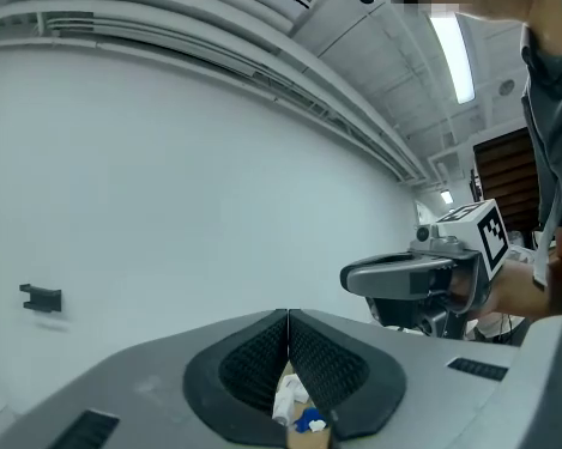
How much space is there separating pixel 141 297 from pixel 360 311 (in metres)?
1.609

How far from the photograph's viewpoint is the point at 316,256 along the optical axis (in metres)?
1.284

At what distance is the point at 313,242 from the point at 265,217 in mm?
417

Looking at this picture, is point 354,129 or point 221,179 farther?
point 354,129

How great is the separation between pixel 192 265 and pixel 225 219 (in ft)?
0.970

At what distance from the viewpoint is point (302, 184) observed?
1.348 metres

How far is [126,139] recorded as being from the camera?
2.330 feet

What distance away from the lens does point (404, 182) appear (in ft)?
8.414

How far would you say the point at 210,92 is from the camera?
3.424 ft

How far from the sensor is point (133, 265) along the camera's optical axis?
0.666 m

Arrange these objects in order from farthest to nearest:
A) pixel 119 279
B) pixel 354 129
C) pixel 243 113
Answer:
pixel 354 129 > pixel 243 113 > pixel 119 279

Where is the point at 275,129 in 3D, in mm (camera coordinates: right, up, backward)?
(-46, 734, -1306)

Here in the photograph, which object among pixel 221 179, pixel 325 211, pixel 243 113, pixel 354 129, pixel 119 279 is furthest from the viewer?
pixel 354 129

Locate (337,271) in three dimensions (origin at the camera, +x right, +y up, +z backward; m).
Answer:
(0.446, -0.372, -1.381)

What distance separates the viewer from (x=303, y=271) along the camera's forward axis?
1192mm

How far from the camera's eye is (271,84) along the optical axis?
1296 millimetres

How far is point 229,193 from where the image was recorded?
1001 mm

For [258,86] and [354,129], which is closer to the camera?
[258,86]

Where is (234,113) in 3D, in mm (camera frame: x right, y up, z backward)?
(-325, 778, -1124)

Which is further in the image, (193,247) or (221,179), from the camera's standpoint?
(221,179)

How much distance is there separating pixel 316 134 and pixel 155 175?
1.412 metres

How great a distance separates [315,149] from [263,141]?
557 millimetres

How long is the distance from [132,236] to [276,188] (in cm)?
87.0
